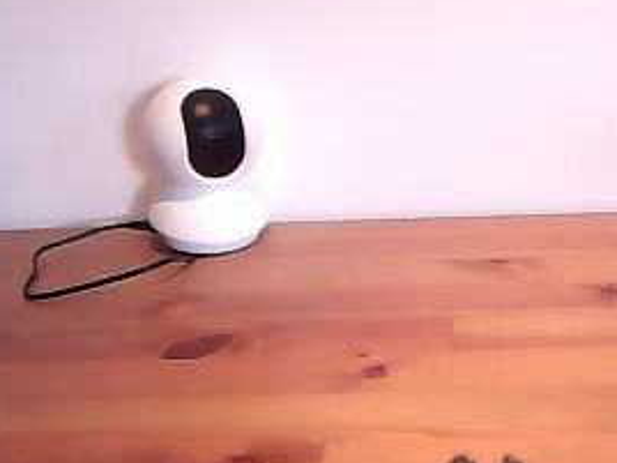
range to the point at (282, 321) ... 0.690 m
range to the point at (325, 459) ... 0.520 m
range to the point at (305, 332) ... 0.671 m
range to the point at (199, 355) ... 0.650 m
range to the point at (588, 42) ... 0.773 m
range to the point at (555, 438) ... 0.517 m
